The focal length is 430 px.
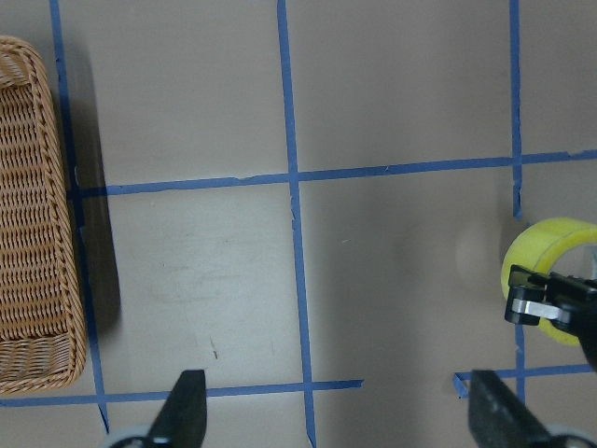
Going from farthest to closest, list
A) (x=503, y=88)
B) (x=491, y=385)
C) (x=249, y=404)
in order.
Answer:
(x=249, y=404) > (x=503, y=88) > (x=491, y=385)

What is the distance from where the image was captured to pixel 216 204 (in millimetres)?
476

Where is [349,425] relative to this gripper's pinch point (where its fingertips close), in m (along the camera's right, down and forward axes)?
(0.043, 0.173, 0.339)

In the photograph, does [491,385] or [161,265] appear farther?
[161,265]

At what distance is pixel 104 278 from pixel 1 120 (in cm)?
19.9

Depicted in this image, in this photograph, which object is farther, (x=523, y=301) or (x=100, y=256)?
(x=100, y=256)

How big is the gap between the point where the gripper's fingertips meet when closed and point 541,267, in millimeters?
287

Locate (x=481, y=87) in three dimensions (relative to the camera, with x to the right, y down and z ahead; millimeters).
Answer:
(191, -146, 457)

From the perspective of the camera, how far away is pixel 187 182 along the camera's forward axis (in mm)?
474

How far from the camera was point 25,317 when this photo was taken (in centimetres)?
47.9

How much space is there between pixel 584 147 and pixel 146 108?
1.545 feet

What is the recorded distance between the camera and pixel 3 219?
46.8 centimetres

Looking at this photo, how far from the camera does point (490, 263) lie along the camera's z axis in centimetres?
47.6

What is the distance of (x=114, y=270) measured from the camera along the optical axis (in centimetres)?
48.6

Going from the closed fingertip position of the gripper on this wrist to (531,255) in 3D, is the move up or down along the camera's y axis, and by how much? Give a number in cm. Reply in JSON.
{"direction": "up", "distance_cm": 3.1}

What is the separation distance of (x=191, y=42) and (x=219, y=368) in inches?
14.17

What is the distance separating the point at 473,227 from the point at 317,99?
219 millimetres

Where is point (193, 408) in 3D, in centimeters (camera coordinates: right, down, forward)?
(-3.2, 5.5, 13.0)

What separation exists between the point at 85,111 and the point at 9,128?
3.11 inches

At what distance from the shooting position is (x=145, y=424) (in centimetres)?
50.3

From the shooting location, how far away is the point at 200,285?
19.13 inches

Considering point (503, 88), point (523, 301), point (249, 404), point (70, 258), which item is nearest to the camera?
point (523, 301)

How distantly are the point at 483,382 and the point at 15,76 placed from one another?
50.0 cm

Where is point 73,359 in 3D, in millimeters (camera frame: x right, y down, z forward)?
(-229, 135, 435)

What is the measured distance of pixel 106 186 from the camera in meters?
0.476

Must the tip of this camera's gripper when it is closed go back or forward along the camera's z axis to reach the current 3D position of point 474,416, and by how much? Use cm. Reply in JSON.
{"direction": "back", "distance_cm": 2.0}

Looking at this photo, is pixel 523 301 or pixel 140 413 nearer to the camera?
pixel 523 301
